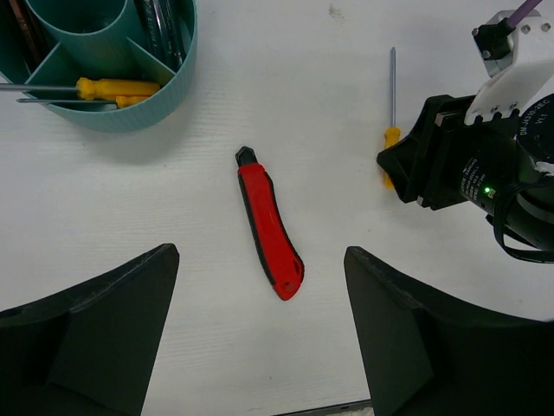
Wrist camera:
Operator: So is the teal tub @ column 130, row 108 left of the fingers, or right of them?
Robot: left
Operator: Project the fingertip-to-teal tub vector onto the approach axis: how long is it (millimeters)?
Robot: 127
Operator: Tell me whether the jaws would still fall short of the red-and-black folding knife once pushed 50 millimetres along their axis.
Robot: yes
